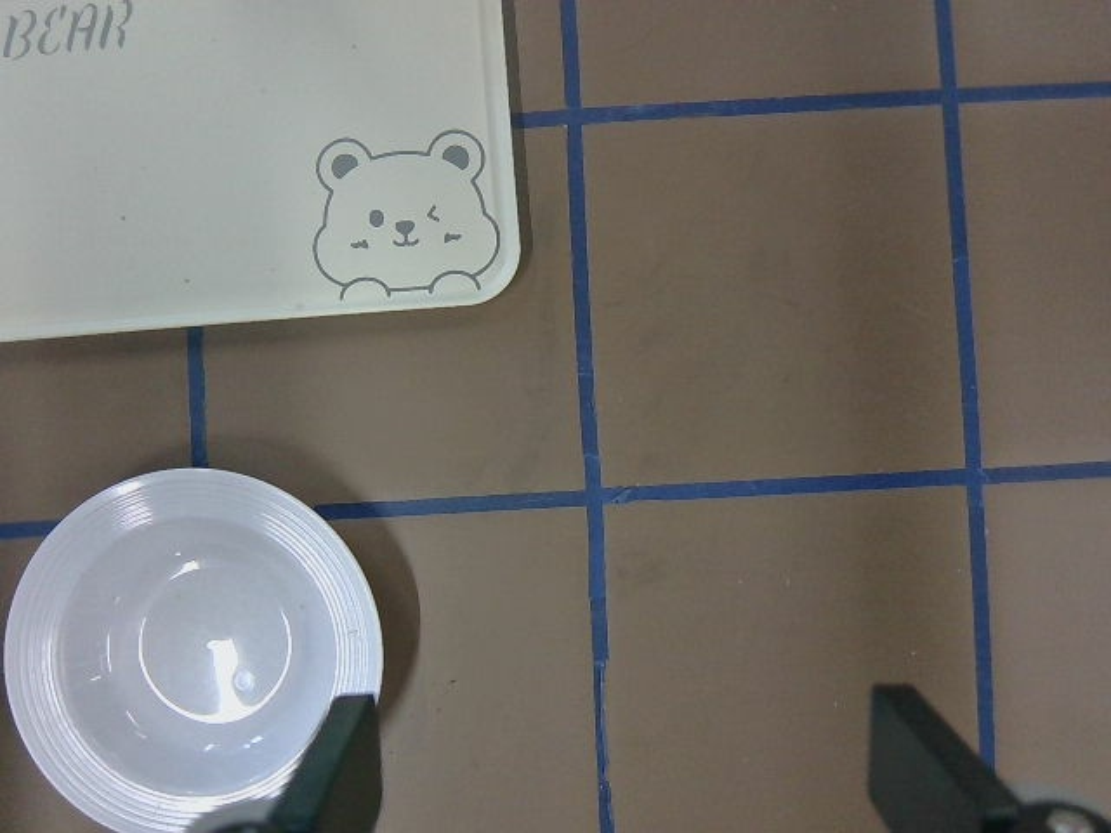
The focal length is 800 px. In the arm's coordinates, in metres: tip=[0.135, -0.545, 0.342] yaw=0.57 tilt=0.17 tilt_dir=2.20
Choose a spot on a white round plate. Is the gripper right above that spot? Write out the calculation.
White round plate: pixel (195, 616)
Where the gripper would land: (588, 549)
Error right in the image ≈ -0.245 m
Error up in the image ≈ -0.038 m
Image right, in the arm's axes = (cos(yaw), sin(yaw)) = (cos(0.57), sin(0.57)) = (0.842, 0.540)
Image up, in the arm's axes = (-sin(yaw), cos(yaw)) = (-0.540, 0.842)
Move = error right · image right + error up · image up = -0.245 · (0.842, 0.540) + (-0.038) · (-0.540, 0.842) = (-0.186, -0.164) m
Target = tip + move = (0.135, -0.545) + (-0.186, -0.164) = (-0.051, -0.709) m
Distance to move = √((-0.186)² + (-0.164)²) = 0.248 m
Lined up (within 0.02 m)? 0.248 ≥ 0.02, so no
